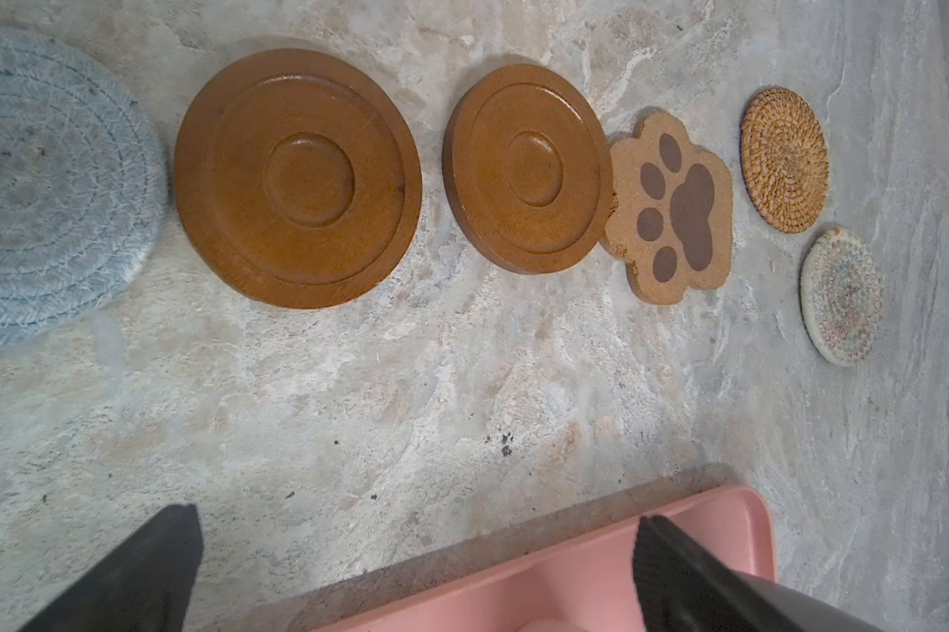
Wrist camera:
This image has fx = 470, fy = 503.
Question: Not the length, the width: how wide is the wooden disc seen at (x=298, y=173), in cm? A rough figure will do. Don't use digits.
Answer: eleven centimetres

Question: What is the direct line distance between the paw-shaped coaster seen at (x=669, y=226) and the pale woven coaster seen at (x=786, y=170), in cm? A rough figure will do. Don't use digits.
Answer: fifteen centimetres

